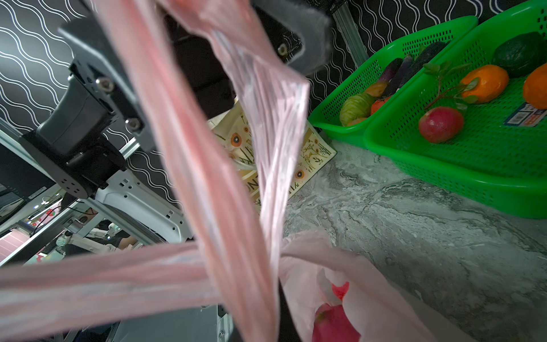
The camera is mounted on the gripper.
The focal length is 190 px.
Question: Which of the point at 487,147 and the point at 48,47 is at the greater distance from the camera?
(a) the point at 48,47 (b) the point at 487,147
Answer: a

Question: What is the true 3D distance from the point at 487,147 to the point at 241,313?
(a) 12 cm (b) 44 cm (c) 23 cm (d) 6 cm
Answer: b

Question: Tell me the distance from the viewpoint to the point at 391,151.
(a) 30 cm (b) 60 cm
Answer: a

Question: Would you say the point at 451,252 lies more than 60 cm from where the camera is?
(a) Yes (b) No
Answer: b

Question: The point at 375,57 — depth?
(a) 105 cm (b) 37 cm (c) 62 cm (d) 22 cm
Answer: c

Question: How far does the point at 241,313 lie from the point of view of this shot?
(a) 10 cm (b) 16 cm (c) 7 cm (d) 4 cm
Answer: c

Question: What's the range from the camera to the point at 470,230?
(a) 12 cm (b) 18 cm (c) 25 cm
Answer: c

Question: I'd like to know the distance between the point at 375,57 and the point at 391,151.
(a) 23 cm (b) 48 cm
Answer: b

